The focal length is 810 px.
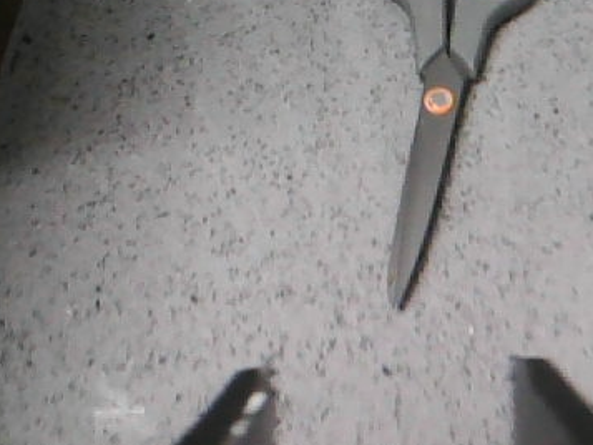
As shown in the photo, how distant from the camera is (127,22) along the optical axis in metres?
0.35

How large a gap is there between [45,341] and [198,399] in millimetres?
58

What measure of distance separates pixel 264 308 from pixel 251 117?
81 mm

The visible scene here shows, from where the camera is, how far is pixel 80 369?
275 mm

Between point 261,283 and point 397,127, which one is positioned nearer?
point 261,283

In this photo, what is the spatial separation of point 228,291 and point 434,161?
0.275 feet

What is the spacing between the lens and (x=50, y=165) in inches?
12.61

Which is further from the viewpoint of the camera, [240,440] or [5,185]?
[5,185]

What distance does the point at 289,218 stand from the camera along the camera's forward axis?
289 mm

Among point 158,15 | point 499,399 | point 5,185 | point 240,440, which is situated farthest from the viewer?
point 158,15

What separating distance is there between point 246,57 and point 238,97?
0.068 feet

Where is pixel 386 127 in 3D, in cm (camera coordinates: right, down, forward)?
(3.3, -3.6, 30.1)

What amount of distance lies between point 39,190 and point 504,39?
18.6 cm

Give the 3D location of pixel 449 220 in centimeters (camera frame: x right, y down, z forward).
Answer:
(5.3, -0.1, 27.6)

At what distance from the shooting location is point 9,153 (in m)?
0.33

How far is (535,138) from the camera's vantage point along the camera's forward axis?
0.29 metres

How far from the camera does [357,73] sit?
317 millimetres

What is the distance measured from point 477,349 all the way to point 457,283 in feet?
0.08

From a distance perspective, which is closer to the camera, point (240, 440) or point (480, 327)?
point (240, 440)

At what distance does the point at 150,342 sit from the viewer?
27.5 centimetres

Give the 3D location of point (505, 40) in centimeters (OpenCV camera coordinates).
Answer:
(8.2, -7.2, 31.1)

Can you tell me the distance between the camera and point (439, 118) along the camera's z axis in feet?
0.95

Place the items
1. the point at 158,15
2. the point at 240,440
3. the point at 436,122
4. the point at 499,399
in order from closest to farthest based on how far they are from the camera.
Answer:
the point at 240,440, the point at 499,399, the point at 436,122, the point at 158,15
